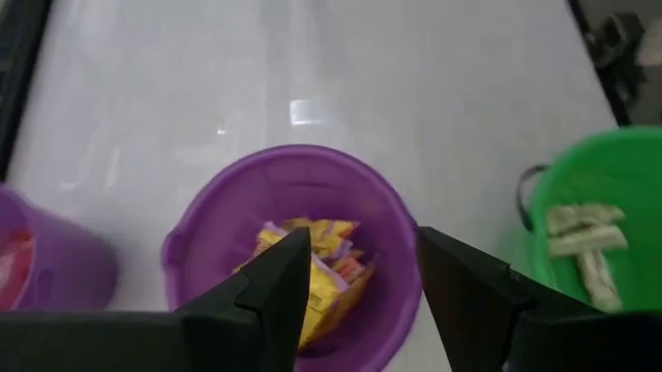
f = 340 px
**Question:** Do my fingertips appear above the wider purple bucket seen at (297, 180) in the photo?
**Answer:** No.

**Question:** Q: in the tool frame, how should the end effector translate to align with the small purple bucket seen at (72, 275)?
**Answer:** It needs 23.0 centimetres to the left and 10.8 centimetres down.

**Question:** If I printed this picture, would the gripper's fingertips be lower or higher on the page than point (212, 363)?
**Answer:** The gripper's fingertips are higher in the picture.

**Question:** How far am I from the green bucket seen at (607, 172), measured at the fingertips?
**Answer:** approx 25.3 centimetres

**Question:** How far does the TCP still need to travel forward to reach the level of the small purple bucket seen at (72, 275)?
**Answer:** Looks like 14.0 centimetres.

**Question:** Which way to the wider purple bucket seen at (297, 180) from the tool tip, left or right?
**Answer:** That's left.

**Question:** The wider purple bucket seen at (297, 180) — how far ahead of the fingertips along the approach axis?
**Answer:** 15.8 centimetres forward.

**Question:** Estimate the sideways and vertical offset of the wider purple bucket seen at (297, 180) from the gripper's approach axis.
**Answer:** The sideways and vertical offset from the gripper's axis to the wider purple bucket seen at (297, 180) is 4.0 centimetres to the left and 2.9 centimetres down.

